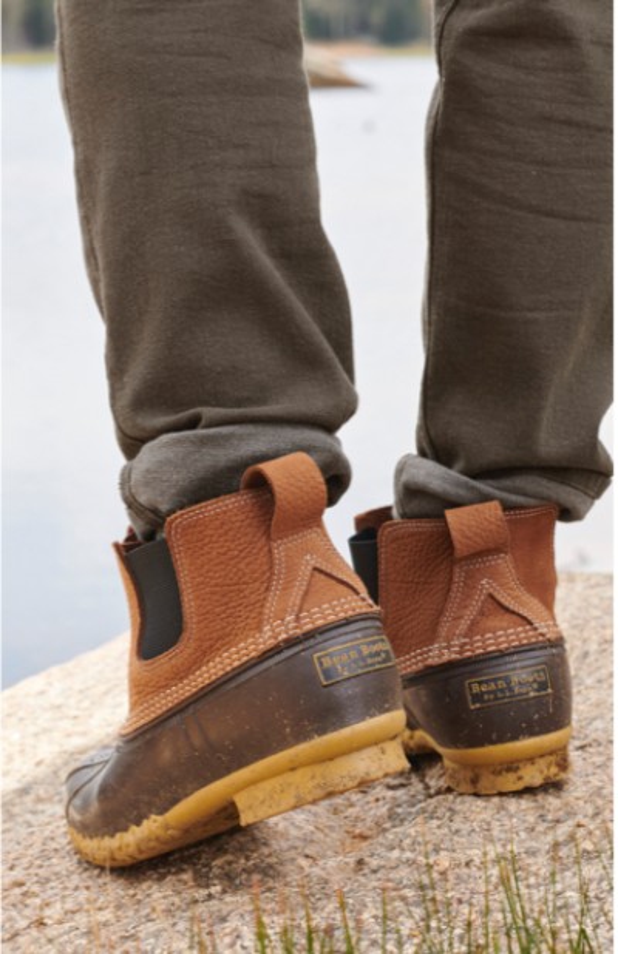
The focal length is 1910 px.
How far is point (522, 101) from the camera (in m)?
1.250
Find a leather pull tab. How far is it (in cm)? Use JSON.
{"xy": [291, 491], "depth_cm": 117.2}
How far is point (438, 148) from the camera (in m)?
1.266
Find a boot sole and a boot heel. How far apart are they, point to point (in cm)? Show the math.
Boot sole: at (260, 791), depth ≈ 116.9 cm
Boot heel: at (319, 781), depth ≈ 115.7 cm
Gap in the image plane ≈ 3.7 cm
Depth gap = 116.9 - 115.7 = 1.2 cm
Distance = √(gap in the image plane² + depth gap²) = √(3.7² + 1.2²) = 3.9 cm
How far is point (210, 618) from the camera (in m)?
1.189
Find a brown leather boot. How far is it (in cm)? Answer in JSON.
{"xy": [240, 676], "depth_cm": 117.7}
